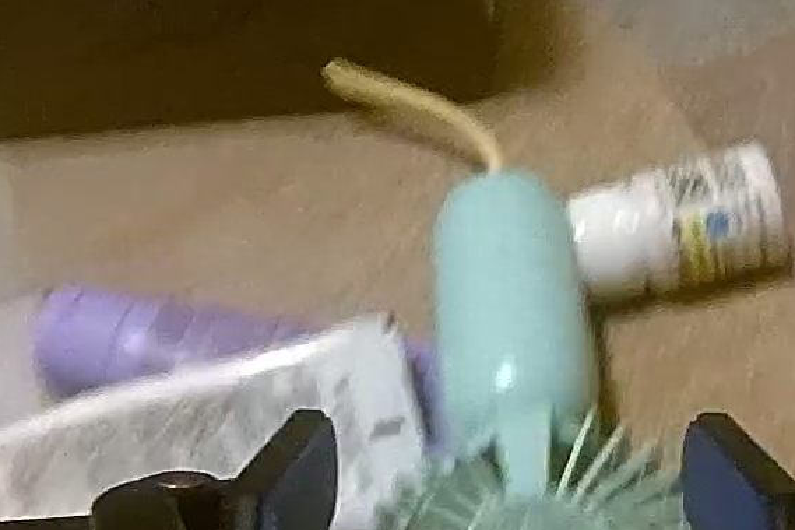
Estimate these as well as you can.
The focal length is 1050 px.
the bottle @ <692, 223> measured length: 5 centimeters
width (the bottle @ <692, 223>): 3 centimeters
